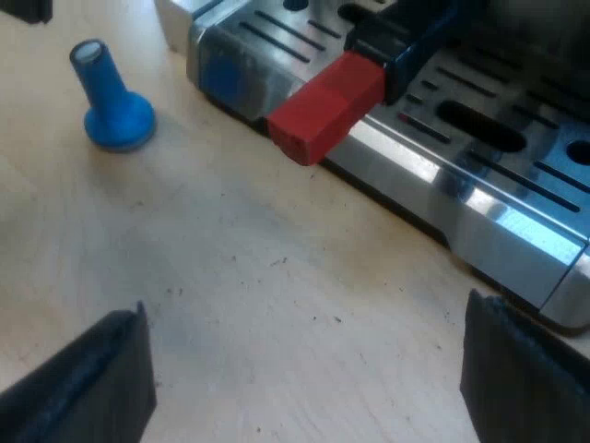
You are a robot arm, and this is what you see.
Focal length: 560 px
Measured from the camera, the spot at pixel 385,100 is 0.226 m away.
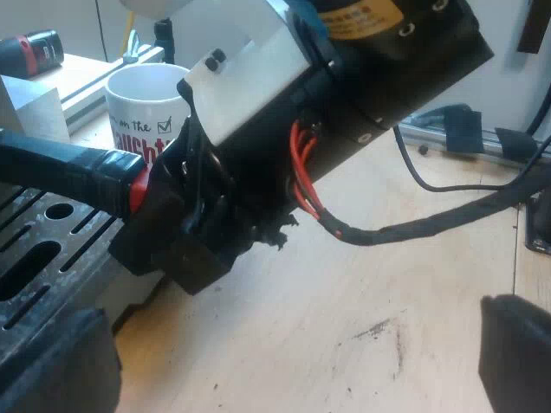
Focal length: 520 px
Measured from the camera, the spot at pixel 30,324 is 0.295 m away.
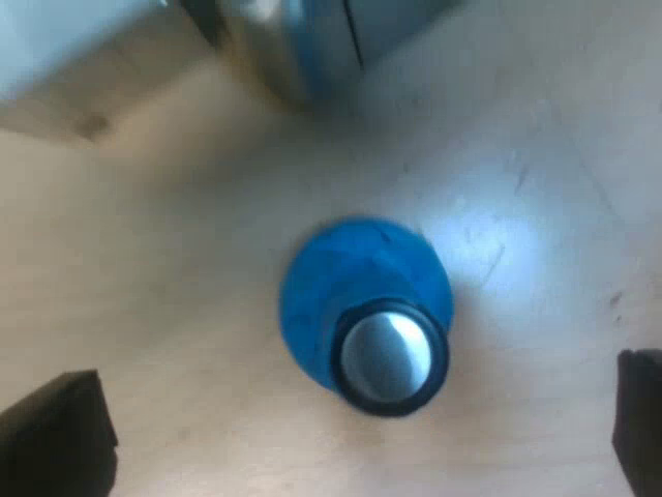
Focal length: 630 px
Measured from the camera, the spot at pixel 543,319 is 0.188 m away.
